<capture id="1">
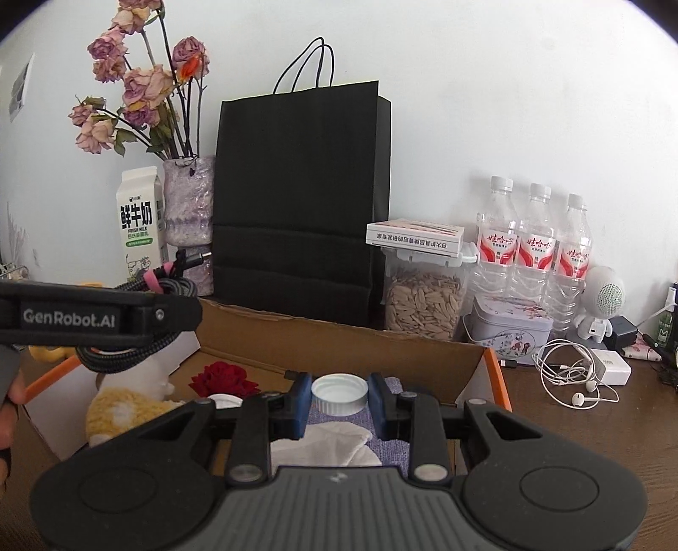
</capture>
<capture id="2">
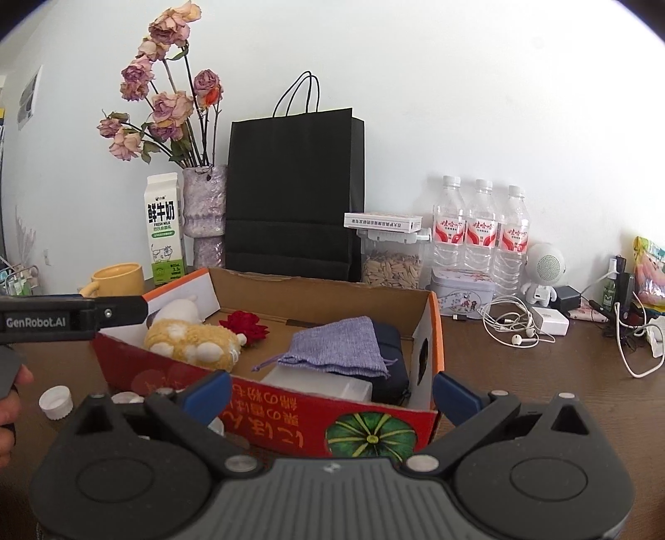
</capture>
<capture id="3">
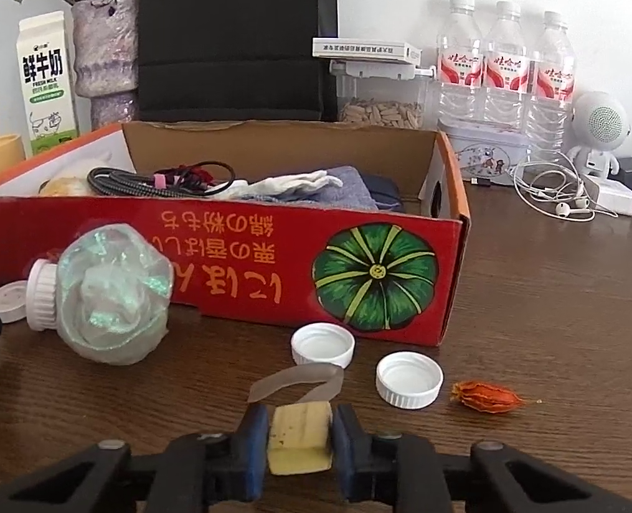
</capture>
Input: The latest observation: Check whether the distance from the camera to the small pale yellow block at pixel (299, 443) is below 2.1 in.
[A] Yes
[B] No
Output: B
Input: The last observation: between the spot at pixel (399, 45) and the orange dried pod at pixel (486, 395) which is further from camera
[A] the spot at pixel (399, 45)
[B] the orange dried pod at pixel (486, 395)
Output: A
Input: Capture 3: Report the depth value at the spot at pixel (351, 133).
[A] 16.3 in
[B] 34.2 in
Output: A
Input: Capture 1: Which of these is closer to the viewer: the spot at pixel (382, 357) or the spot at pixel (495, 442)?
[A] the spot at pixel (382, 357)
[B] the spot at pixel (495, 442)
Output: B
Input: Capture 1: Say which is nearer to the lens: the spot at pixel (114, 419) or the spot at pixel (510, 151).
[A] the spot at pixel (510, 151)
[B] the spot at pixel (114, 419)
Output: B
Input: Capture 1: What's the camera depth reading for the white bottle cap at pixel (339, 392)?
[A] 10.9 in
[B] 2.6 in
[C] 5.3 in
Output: C
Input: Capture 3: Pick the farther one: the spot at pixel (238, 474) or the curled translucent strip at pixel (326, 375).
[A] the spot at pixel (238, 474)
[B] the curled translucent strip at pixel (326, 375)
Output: B
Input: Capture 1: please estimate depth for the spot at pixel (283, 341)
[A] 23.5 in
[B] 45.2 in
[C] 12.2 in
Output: C
